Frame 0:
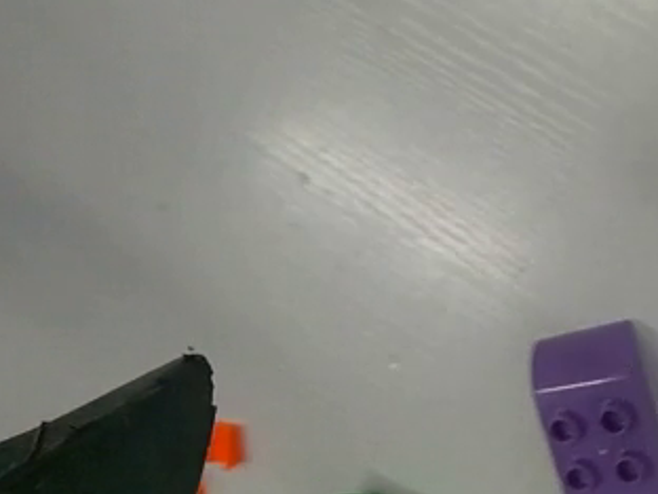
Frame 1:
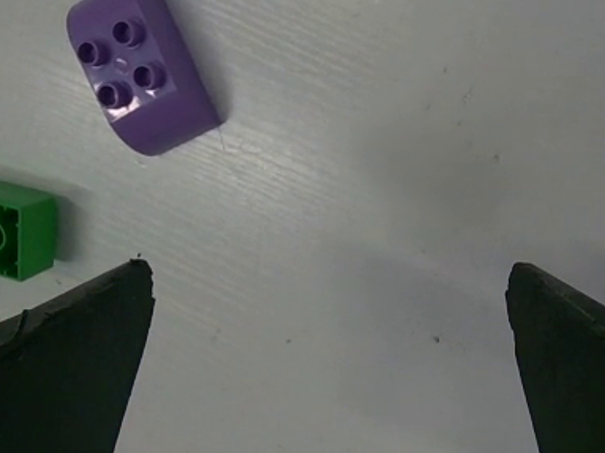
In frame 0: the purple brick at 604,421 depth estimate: 238 mm
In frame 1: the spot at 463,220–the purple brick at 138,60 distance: 125 mm
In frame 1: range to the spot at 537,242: 206 mm
